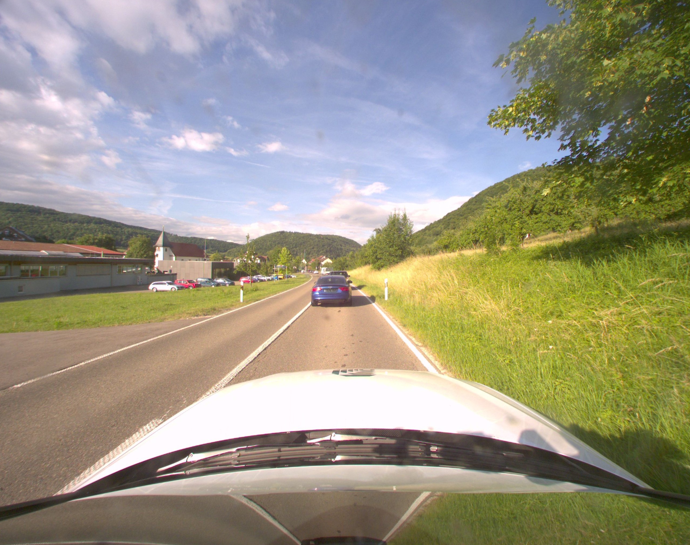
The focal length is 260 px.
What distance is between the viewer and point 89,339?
6716 mm

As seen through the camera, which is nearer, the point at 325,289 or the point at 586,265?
the point at 586,265

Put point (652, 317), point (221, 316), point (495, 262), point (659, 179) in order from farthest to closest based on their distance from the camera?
1. point (495, 262)
2. point (221, 316)
3. point (659, 179)
4. point (652, 317)

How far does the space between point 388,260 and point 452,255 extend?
15.2 metres

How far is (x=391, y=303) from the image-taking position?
37.3ft

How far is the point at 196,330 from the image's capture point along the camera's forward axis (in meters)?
7.02

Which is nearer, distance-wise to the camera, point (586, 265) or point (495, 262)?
point (586, 265)

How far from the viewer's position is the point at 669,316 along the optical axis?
3.84m

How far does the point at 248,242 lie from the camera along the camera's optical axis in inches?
1396

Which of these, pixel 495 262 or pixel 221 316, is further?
pixel 495 262

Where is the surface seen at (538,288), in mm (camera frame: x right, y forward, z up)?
(5093, 6766, -426)

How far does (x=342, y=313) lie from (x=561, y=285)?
21.1ft

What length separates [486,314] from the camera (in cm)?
589

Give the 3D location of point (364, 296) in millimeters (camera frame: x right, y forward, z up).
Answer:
(1158, 15583, -1442)

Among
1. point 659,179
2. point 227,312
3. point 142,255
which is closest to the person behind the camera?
point 659,179

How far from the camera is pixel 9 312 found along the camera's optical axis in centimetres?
1820

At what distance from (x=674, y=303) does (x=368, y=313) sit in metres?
7.08

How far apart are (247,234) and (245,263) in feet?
13.5

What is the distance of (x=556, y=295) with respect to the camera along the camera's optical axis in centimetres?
634

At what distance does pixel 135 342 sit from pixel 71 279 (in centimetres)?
4788

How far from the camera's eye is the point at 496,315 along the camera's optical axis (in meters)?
6.48

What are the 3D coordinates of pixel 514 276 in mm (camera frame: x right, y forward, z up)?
(5822, 8810, -137)

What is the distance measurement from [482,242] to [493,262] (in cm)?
416
